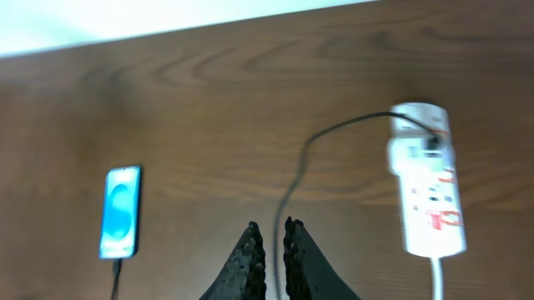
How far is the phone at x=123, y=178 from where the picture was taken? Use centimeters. About 50.0 centimeters from the camera.
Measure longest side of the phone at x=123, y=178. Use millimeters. 160 millimeters, roughly.
